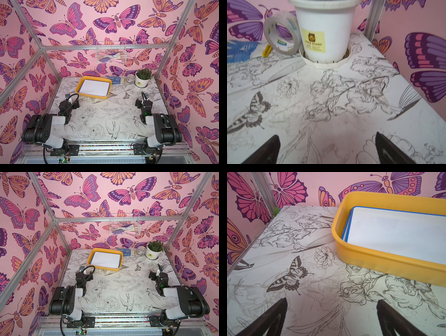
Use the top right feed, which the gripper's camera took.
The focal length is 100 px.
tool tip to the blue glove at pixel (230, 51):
42.2 centimeters
